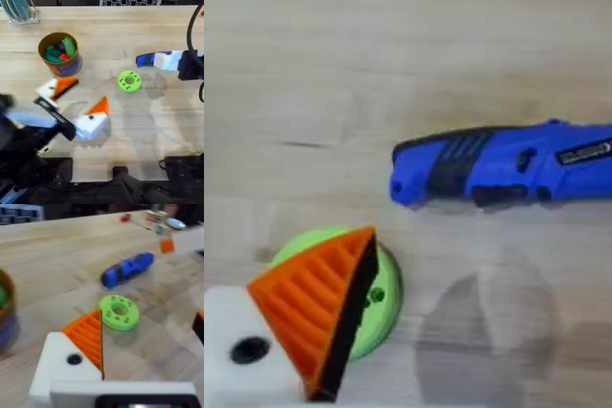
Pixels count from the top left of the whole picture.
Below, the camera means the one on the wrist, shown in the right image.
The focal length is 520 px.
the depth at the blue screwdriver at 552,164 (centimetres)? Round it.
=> 31 cm
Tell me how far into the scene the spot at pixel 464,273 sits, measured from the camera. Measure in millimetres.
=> 343 mm
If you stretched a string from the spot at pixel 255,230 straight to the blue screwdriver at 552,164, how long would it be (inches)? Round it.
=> 8 in
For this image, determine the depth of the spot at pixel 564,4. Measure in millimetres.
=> 389 mm
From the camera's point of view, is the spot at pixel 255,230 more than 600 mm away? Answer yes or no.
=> no
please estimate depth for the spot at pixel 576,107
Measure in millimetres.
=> 361 mm
